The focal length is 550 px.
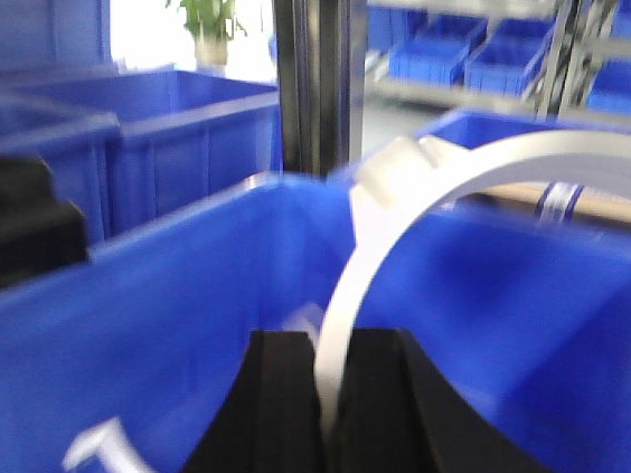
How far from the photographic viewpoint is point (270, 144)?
0.848 m

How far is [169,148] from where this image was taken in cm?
66.6

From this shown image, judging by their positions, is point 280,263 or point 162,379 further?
point 280,263

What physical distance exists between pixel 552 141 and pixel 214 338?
1.309 ft

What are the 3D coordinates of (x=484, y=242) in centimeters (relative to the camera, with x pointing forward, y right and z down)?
(43.7, 13.4, 0.5)

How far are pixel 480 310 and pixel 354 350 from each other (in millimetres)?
374

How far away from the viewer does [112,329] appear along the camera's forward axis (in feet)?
1.188

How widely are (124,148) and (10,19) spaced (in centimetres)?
52.3

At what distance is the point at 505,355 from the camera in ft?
1.503

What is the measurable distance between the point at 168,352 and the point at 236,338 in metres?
0.090

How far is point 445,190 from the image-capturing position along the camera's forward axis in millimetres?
105

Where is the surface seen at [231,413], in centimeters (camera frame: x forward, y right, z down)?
(8.9, -1.3, 2.8)

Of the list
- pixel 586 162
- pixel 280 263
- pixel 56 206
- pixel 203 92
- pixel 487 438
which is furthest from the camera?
pixel 203 92

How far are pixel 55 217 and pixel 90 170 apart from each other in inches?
13.01

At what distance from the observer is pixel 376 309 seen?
0.505 m

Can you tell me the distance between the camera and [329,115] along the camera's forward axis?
0.790 metres

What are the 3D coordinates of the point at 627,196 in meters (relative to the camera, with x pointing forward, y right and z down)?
(0.122, 0.069, -0.009)

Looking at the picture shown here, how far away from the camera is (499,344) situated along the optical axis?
0.458 metres

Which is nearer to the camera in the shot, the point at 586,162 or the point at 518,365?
the point at 586,162

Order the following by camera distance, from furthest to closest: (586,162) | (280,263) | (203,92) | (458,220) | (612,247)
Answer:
(203,92) → (280,263) → (458,220) → (612,247) → (586,162)

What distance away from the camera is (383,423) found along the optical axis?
8.8 centimetres

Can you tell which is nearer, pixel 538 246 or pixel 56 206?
pixel 56 206

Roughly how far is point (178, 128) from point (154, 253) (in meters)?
0.320
